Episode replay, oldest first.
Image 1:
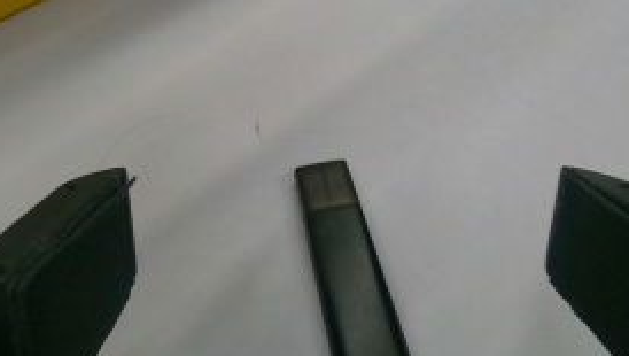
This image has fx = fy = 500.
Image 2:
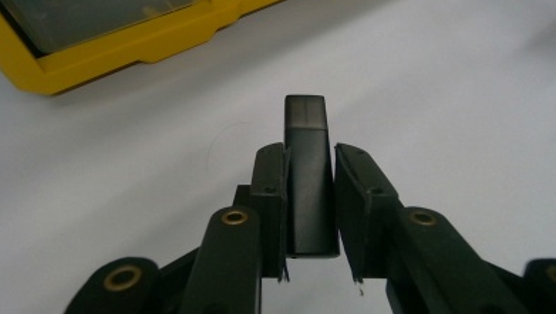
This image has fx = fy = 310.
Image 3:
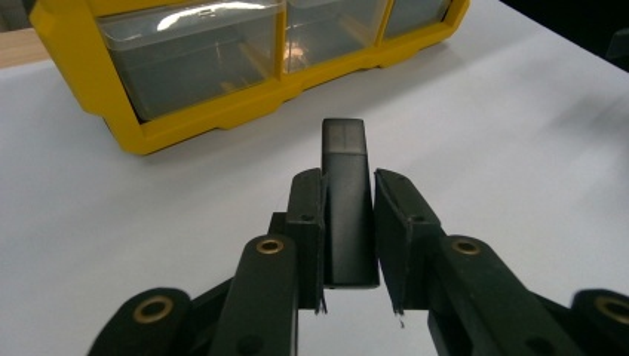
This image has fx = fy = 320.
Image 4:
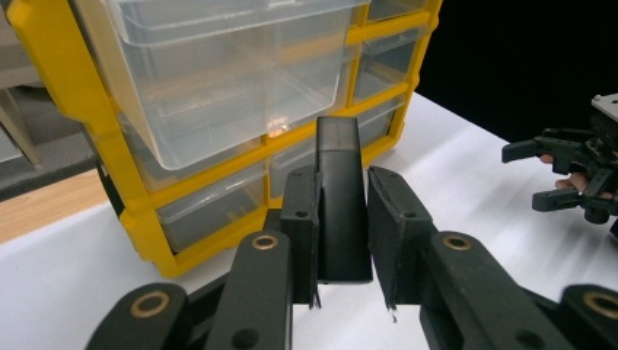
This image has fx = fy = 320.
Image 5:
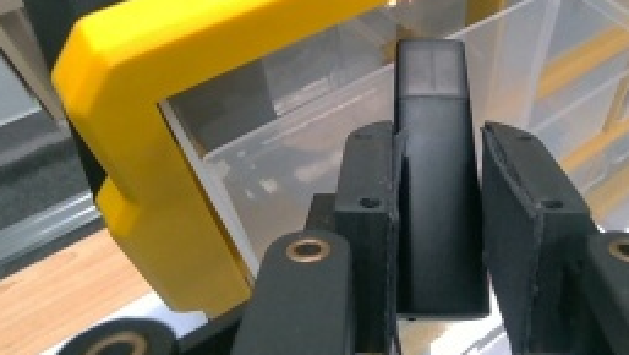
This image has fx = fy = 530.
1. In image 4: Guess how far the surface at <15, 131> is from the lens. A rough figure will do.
The distance from the camera to the surface at <15, 131> is 46 in.
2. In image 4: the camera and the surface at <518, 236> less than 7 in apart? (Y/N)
N
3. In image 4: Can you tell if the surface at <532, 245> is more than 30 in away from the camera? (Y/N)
N
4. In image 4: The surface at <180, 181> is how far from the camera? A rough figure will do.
From the lens, the surface at <180, 181> is about 11 in away.
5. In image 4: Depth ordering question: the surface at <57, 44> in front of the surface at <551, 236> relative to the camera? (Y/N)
Y
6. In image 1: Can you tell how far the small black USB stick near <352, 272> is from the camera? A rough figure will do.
The small black USB stick near <352, 272> has a depth from the camera of 5 in.
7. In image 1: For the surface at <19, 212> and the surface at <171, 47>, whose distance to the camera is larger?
Given the surface at <19, 212> and the surface at <171, 47>, the farther one from the lens is the surface at <171, 47>.
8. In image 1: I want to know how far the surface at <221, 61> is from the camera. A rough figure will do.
The distance between the lens and the surface at <221, 61> is 7 in.
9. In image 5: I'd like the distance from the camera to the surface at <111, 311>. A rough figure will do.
The surface at <111, 311> appears at a camera distance of 18 in.
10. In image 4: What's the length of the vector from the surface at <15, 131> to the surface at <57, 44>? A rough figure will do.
The real-world distance between the surface at <15, 131> and the surface at <57, 44> is approximately 55 in.
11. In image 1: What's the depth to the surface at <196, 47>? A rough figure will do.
The depth of the surface at <196, 47> is 7 in.
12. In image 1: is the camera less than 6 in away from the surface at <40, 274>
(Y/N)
Y
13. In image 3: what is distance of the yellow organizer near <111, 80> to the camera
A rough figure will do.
From the lens, the yellow organizer near <111, 80> is about 7 in away.
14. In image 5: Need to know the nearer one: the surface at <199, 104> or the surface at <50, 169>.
Looking at the surface at <199, 104> and the surface at <50, 169>, the camera sits closer to the surface at <199, 104>.
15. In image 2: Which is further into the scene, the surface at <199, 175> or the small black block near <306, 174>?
For the surface at <199, 175> versus the small black block near <306, 174>, the deeper object is the surface at <199, 175>.
